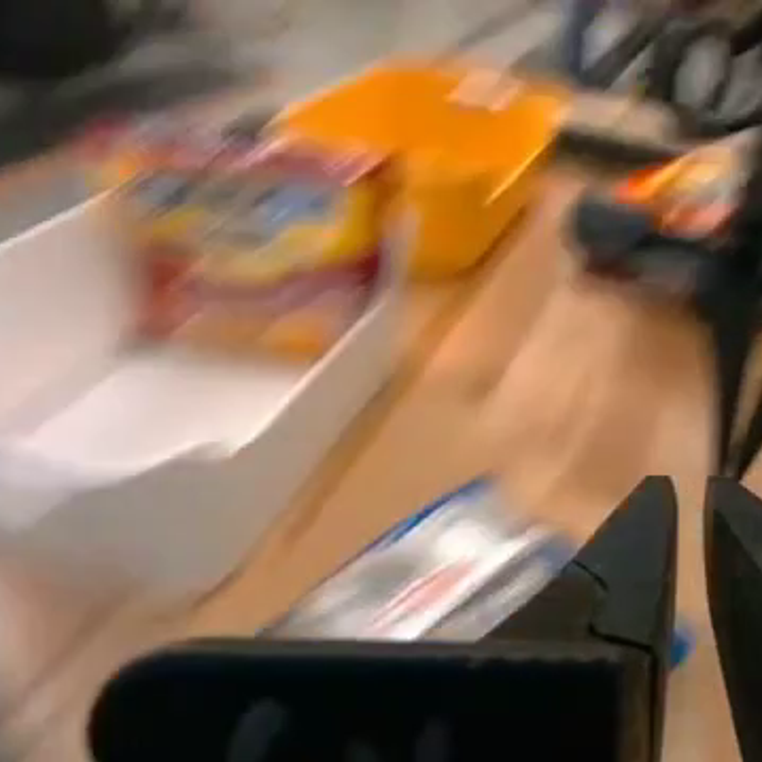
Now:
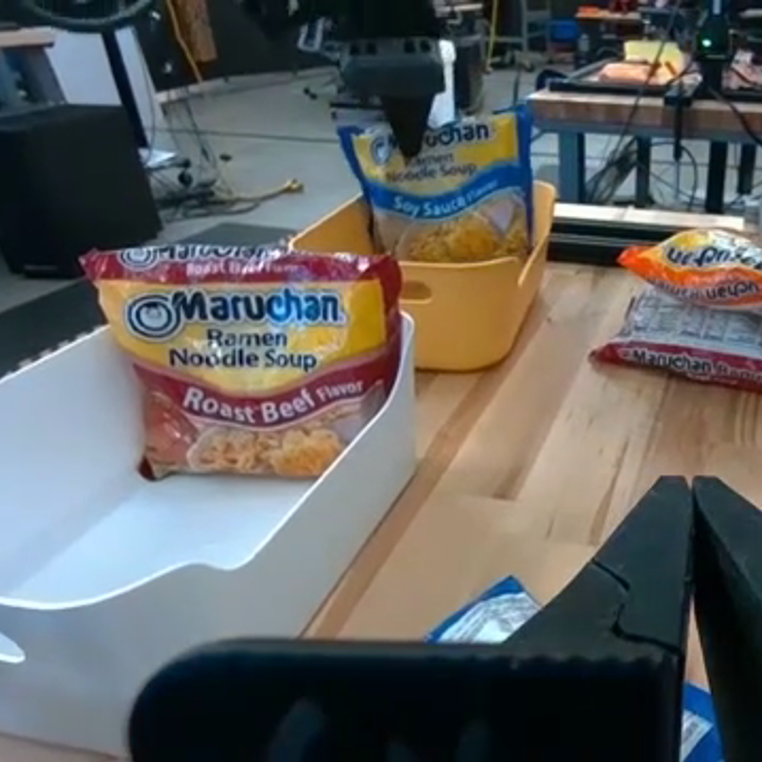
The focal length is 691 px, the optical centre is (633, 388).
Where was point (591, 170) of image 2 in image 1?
[597, 46]
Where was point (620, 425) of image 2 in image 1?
[594, 340]
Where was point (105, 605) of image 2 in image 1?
[122, 479]
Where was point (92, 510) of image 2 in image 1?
[89, 372]
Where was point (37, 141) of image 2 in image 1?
out of view
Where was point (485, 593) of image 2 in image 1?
[453, 489]
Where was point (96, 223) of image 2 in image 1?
[60, 33]
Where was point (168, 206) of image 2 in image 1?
[141, 24]
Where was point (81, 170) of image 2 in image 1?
out of view
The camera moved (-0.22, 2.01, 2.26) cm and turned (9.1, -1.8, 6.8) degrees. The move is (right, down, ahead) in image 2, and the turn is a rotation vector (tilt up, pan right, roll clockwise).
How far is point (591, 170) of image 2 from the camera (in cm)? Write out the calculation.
In image 1: (597, 46)
Lens distortion: small
With the camera's turn undone = (597, 46) rotated by (-9.1, 1.8, -6.8) degrees = (589, 179)
Parallax in y = 179 − 170 = 9 px, too small to triangulate
Estimated depth ≈ 189.6 cm
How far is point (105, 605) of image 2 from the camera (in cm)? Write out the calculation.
In image 1: (122, 479)
Lens distortion: too large to triangulate
Estimated depth ≈ 17.8 cm
